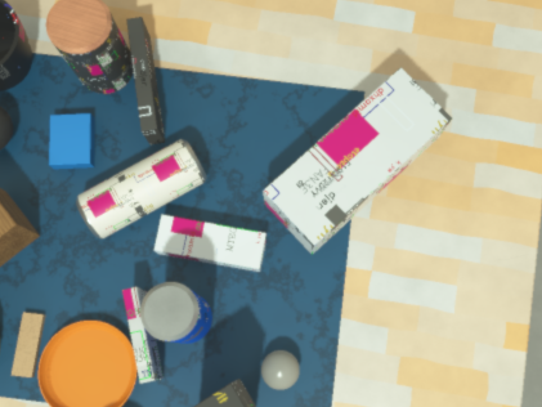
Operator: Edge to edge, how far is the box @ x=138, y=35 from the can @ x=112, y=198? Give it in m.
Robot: 0.016 m
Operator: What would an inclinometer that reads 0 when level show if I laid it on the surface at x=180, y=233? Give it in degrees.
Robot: 0°
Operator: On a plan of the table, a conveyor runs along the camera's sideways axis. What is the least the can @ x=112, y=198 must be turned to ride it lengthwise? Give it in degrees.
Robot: 30°
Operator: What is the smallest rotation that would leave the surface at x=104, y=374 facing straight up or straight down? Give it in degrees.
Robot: 0°
